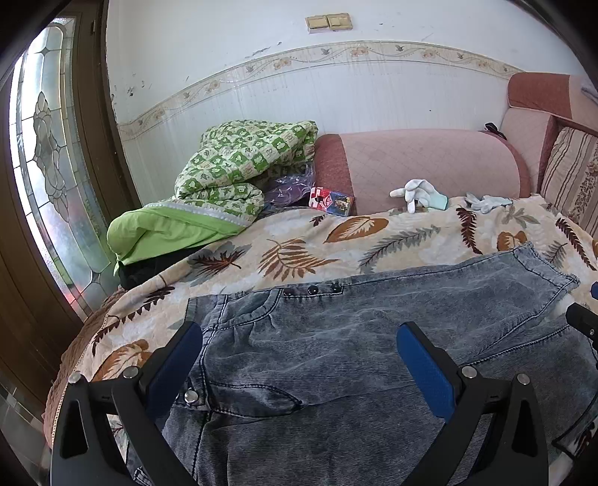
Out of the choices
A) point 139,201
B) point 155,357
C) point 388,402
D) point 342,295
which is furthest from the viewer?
point 139,201

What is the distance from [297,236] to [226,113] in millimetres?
664

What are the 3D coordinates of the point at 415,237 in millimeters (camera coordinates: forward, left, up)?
(426, -240, 40)

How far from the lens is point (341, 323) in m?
0.271

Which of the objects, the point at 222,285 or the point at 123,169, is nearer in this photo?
the point at 222,285

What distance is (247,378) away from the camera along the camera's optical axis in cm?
20.1

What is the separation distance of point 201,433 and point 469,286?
372 mm

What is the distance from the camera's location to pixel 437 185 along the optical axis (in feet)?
1.793

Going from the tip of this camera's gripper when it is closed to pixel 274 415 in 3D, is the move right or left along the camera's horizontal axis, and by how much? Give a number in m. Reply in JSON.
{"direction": "left", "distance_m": 0.022}

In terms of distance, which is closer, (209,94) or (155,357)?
(155,357)

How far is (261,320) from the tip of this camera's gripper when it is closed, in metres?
0.164

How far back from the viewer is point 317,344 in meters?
0.222

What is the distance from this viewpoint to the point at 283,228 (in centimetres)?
55.8

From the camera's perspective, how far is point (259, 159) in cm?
57.2

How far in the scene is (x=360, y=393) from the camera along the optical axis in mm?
181

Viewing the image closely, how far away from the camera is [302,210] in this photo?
0.602m

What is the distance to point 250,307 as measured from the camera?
0.984 ft

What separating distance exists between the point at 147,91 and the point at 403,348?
1300 mm

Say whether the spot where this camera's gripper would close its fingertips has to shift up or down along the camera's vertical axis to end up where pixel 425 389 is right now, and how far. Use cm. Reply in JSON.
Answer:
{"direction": "down", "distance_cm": 2.0}

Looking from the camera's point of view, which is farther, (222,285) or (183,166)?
(183,166)

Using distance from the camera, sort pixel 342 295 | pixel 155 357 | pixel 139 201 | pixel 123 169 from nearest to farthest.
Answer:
pixel 155 357 → pixel 342 295 → pixel 123 169 → pixel 139 201

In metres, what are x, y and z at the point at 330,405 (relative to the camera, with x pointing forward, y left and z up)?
(0.178, -0.030, -0.136)

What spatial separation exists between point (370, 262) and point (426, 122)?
744 mm

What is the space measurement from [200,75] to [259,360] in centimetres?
106.4

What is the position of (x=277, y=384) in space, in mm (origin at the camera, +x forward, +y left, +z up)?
(191, 19, -118)

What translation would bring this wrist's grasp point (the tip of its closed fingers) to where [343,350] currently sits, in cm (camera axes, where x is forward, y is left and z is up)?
(7.9, -4.5, -5.7)

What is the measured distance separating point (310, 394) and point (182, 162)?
106.4 cm
